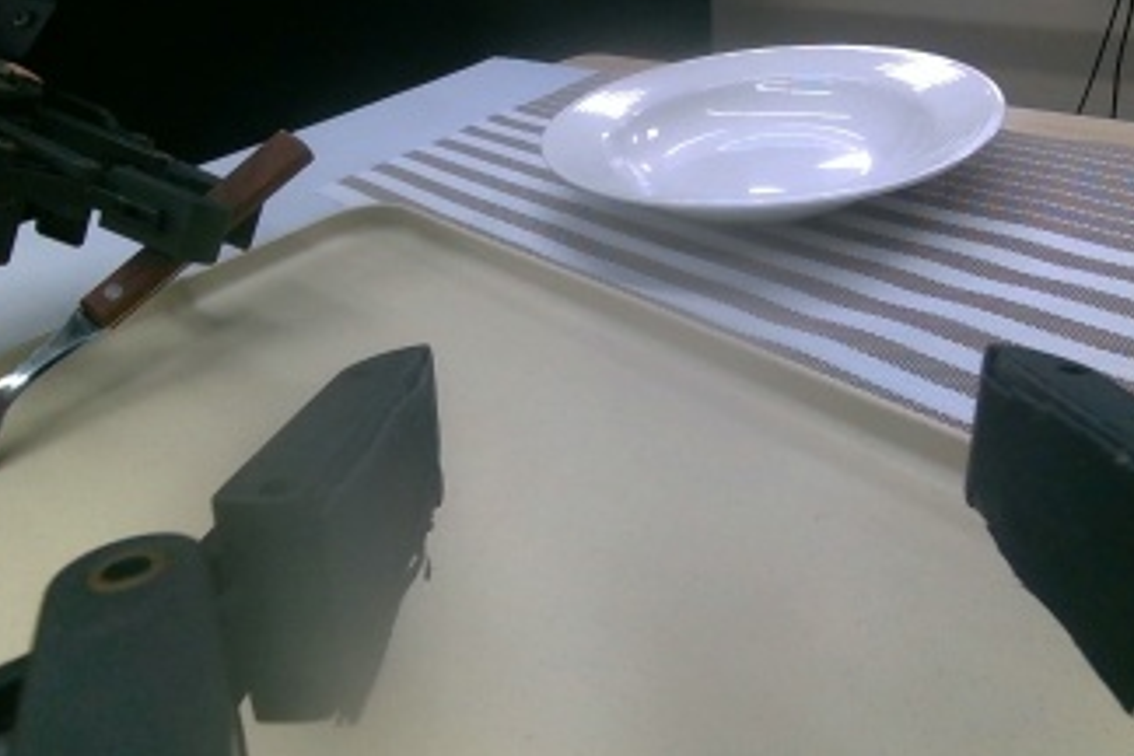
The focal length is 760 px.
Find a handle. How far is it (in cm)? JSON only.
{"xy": [285, 155], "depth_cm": 29.7}
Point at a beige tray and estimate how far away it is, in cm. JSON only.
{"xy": [722, 593], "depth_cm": 18.1}
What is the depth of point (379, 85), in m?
0.907
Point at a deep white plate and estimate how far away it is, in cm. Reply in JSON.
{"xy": [764, 134], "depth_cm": 39.8}
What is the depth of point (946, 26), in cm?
138.0
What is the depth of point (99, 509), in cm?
23.3
